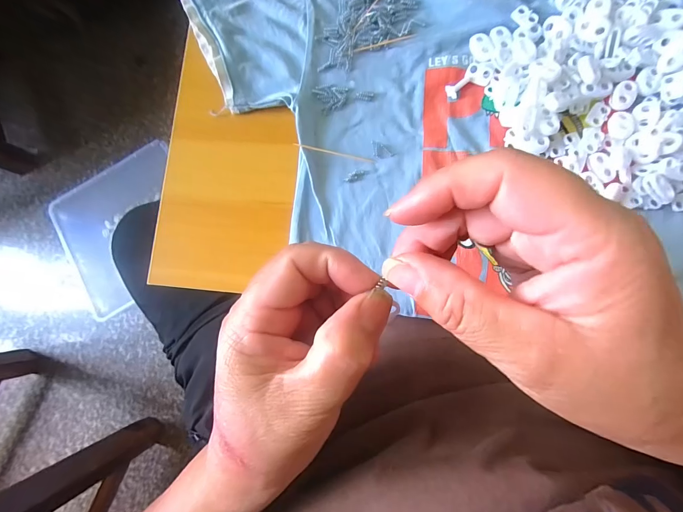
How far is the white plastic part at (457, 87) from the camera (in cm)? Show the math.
Endpoints: (445, 91), (472, 78)
Physical size ≈ 2.3 cm
Apparent size = sqrt((472 - 445)^2 + (91 - 78)^2) = 30 px
Focal length ≈ 330 px
Distance from the camera = focal length * physical size / apparent size = 330 * 2.3 / 30 = 25.3 cm
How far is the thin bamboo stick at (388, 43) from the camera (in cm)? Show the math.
Endpoints: (354, 51), (414, 35)
Physical size ≈ 4.9 cm
Apparent size = sqrt((414 - 354)^2 + (51 - 35)^2) = 62 px
Distance from the camera = focal length * physical size / apparent size = 330 * 4.9 / 62 = 26.1 cm
